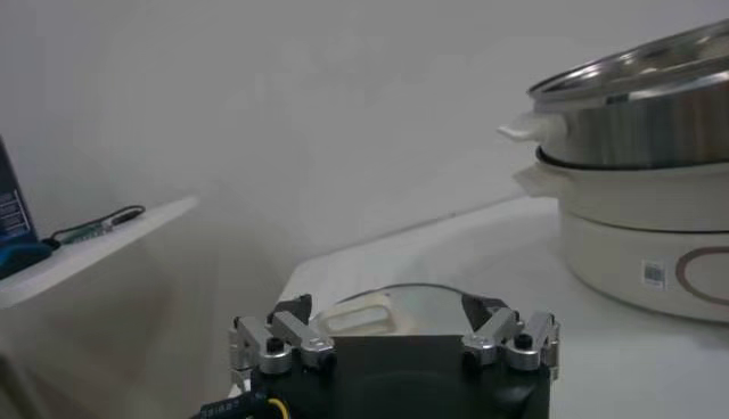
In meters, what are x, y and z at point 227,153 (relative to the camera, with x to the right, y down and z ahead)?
(-0.272, -0.124, 0.742)

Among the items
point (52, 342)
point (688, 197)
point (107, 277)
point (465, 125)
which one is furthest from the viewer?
point (52, 342)

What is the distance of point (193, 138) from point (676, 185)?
2.439 ft

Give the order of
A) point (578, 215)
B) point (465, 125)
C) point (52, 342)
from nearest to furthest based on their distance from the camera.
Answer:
point (578, 215) < point (465, 125) < point (52, 342)

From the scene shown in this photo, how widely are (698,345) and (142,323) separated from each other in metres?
1.001

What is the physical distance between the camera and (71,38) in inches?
27.33

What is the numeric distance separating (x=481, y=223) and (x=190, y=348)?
0.733 m

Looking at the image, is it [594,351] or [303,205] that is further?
[303,205]

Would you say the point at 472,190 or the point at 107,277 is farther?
the point at 107,277

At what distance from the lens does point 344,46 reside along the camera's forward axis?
0.667 metres

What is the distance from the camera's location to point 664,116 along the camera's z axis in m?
0.265

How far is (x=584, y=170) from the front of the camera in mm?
329

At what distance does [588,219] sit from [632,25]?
0.480m

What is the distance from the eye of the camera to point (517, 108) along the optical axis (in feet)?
2.233

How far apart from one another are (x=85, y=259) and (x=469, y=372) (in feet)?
1.539

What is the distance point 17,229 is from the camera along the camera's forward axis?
63.2cm

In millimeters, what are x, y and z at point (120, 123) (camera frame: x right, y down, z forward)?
(-485, -182, 739)

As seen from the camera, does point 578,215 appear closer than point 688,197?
No

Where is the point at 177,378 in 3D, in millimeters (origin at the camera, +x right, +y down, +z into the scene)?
(-467, 405, 929)

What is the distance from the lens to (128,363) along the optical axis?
36.47 inches

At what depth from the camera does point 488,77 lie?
0.667 m

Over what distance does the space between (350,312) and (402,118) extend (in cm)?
42.0

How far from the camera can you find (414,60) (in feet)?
2.187
